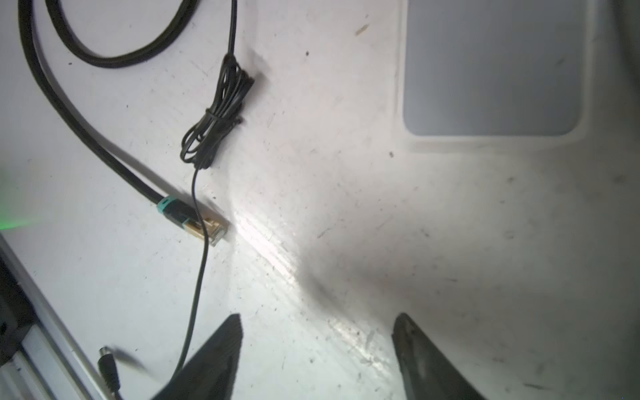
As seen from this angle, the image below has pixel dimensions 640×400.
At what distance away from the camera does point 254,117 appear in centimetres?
13.9

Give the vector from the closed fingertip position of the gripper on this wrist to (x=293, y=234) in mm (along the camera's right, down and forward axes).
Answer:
(-14, -30, 38)

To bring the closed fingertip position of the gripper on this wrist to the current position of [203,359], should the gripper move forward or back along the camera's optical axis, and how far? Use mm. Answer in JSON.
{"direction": "back", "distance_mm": 26}

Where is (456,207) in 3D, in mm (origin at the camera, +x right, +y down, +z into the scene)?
(69, 5, 112)

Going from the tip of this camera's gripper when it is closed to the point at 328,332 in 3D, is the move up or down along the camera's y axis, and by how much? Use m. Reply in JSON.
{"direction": "down", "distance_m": 0.022}

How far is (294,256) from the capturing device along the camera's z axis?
13.2 cm

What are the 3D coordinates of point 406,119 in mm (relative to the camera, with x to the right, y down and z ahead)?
(38, -31, 97)

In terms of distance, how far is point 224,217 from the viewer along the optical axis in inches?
5.63

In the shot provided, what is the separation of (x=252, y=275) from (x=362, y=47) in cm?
13.9

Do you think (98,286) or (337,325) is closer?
(337,325)

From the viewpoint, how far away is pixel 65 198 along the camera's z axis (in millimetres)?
177

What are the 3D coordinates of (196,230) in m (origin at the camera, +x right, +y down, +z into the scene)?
(-0.074, 0.019, 0.134)

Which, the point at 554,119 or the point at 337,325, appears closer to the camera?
the point at 554,119

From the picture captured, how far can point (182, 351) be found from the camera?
147mm

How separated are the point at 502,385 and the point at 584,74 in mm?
130

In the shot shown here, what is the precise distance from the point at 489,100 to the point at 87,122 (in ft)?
0.851

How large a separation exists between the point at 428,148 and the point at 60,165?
10.59 inches

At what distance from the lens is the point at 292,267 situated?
0.132 meters

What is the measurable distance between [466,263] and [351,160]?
2.96 inches

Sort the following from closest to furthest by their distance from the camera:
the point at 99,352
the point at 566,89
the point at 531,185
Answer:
the point at 566,89 < the point at 531,185 < the point at 99,352

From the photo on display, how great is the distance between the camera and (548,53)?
85 millimetres

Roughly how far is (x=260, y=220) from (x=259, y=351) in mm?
75

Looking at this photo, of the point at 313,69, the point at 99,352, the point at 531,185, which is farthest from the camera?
the point at 99,352

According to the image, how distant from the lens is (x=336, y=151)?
0.126 meters

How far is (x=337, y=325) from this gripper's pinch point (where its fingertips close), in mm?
37

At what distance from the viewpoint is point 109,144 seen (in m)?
0.166
